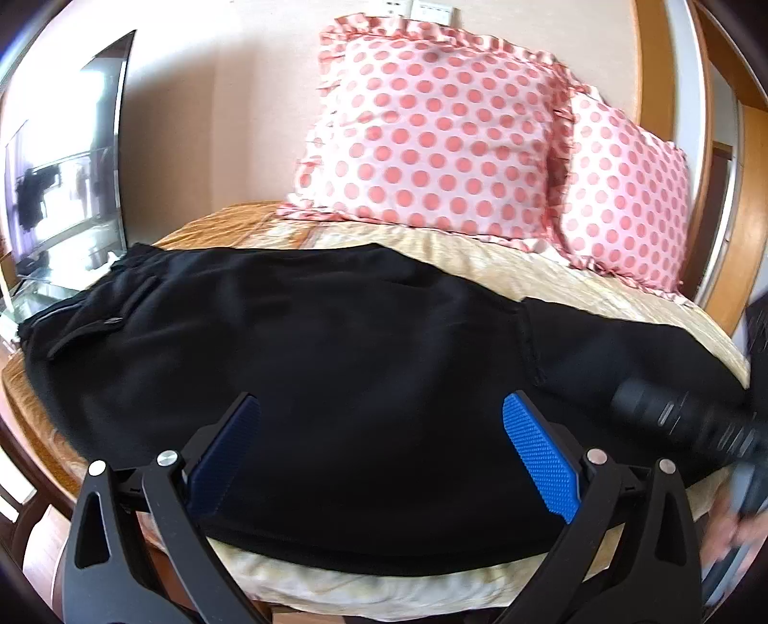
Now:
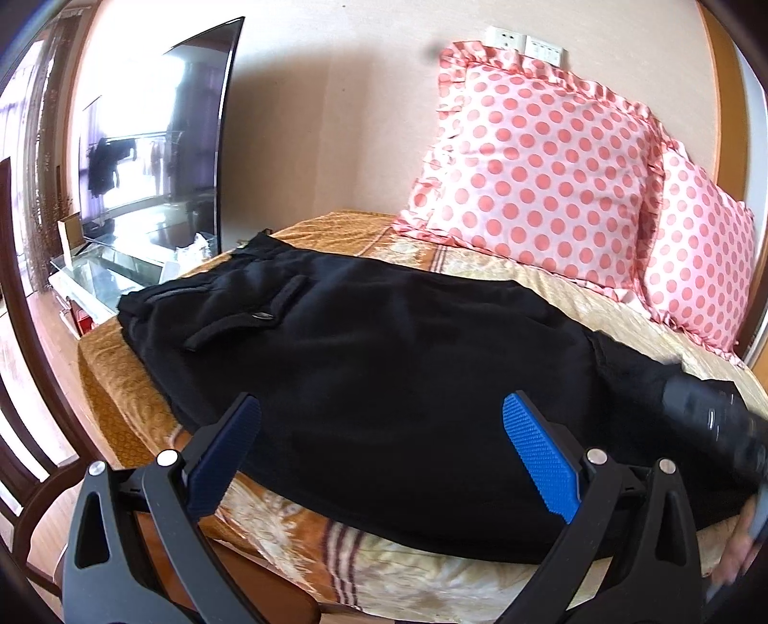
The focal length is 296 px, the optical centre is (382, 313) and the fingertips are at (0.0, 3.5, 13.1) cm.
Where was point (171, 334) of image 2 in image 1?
[41, 350]
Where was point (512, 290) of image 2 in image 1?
[371, 253]
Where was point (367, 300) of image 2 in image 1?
[199, 289]
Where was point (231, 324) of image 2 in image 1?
[79, 332]
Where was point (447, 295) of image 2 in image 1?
[291, 271]
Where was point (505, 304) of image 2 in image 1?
[361, 269]
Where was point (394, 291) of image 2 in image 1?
[226, 275]
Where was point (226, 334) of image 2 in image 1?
[77, 342]
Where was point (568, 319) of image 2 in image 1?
[448, 276]
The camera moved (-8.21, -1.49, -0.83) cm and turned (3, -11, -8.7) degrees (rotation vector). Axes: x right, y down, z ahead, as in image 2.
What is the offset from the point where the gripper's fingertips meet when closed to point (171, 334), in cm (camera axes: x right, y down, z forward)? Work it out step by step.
In image 1: (41, 350)
Lens distortion: too large to triangulate
Depth ≈ 13.6 cm
Right of the camera ≈ -12.0 cm
Down from the camera ≈ 1.2 cm
Offset = (right, down, depth) - fingertips = (-12.0, 1.2, 13.6) - (0.0, 3.5, 13.1) = (-12.0, -2.3, 0.5) cm
Between the fingers? no
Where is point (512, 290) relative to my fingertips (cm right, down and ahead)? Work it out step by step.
In image 1: (371, 253)
Lens distortion: too large to triangulate
Depth ≈ 28.1 cm
Right of the camera ≈ 13.2 cm
Down from the camera ≈ -2.4 cm
Offset = (right, down, depth) - fingertips = (13.2, -2.4, 28.1) - (0.0, 3.5, 13.1) = (13.2, -5.9, 15.0) cm
Between the fingers? no
